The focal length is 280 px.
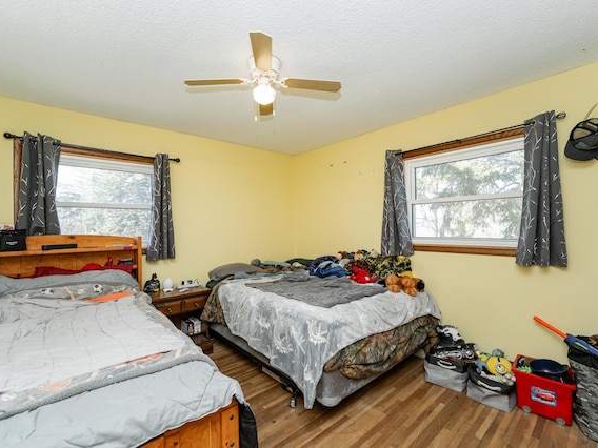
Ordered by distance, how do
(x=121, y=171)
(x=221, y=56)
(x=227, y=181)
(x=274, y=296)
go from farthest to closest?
1. (x=227, y=181)
2. (x=121, y=171)
3. (x=274, y=296)
4. (x=221, y=56)

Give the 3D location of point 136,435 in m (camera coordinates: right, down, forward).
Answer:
(-0.54, 0.70, 0.90)

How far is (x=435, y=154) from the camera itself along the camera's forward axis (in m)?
2.94

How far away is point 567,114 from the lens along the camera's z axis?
222cm

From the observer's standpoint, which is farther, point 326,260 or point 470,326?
point 326,260

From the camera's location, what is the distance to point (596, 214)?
6.93ft

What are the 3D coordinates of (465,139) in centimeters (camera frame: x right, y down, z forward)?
(157, -80, 271)

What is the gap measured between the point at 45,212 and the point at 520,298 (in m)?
4.23

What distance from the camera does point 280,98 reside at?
101 inches

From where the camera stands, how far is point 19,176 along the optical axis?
2.44m

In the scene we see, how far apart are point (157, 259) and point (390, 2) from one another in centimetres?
304

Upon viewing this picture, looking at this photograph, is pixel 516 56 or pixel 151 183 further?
pixel 151 183

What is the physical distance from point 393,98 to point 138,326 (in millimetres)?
2709

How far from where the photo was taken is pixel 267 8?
150cm

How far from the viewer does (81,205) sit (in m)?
2.78

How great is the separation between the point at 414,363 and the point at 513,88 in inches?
104

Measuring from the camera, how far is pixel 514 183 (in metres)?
2.52

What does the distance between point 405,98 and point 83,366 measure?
2.96m

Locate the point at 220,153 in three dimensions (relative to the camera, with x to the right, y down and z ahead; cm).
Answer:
(-107, -96, 374)

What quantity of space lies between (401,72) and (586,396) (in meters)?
2.50

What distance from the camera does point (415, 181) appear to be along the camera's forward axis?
10.4 ft

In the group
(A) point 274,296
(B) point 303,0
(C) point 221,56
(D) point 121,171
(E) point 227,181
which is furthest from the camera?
(E) point 227,181

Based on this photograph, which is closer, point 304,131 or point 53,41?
point 53,41
